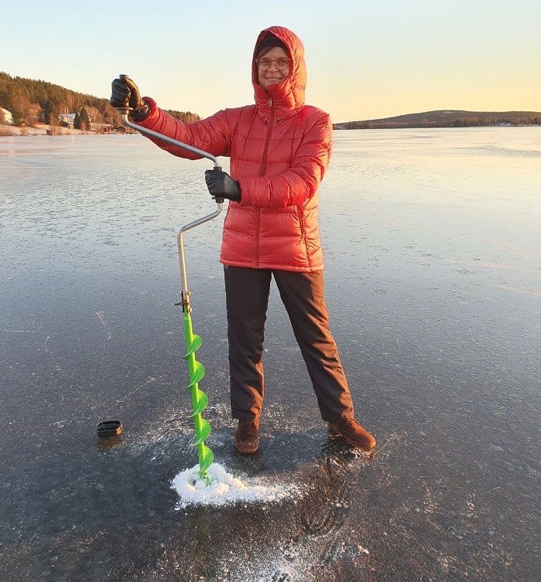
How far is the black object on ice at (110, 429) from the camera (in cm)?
262.9
